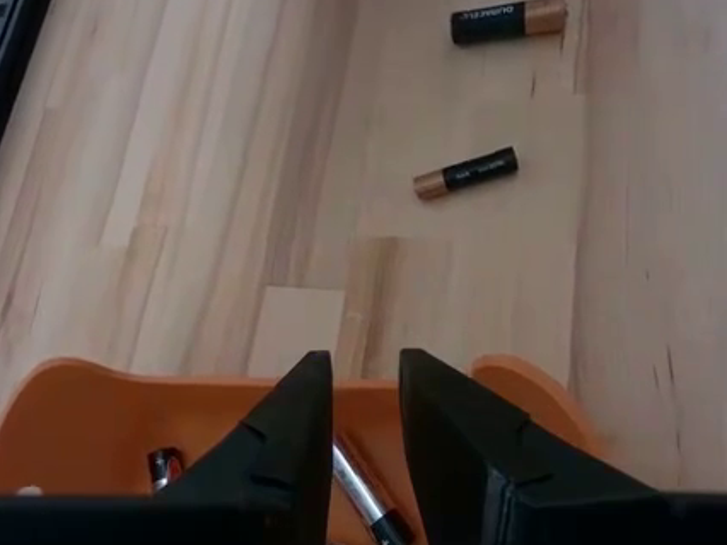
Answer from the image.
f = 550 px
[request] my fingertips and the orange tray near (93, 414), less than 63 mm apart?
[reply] no
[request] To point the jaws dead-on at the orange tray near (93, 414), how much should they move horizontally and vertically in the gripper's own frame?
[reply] left 0.097 m, down 0.071 m
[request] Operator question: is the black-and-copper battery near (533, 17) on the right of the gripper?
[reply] yes
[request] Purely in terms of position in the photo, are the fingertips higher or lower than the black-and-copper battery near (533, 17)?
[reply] lower
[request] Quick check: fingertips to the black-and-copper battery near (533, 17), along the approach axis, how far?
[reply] approximately 0.165 m
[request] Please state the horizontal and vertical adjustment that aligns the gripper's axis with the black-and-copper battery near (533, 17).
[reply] right 0.087 m, up 0.081 m
